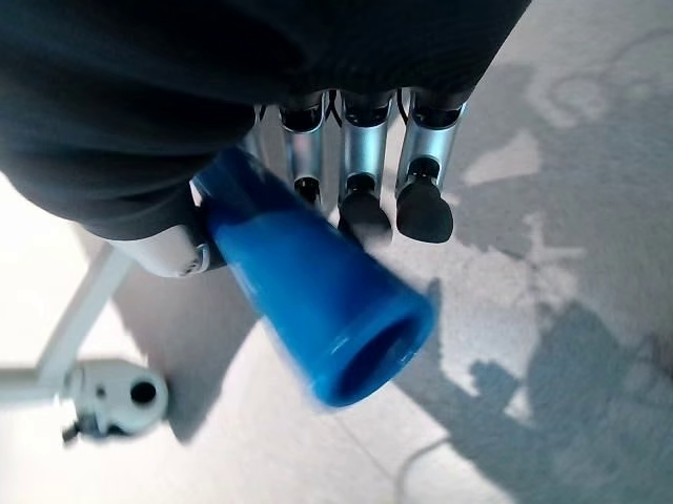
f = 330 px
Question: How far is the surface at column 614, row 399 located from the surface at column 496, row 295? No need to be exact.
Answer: around 14 centimetres

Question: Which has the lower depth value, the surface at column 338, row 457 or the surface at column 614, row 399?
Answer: the surface at column 614, row 399

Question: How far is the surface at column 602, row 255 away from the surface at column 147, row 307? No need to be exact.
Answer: around 67 centimetres

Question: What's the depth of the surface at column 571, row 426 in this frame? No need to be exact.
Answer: around 33 centimetres

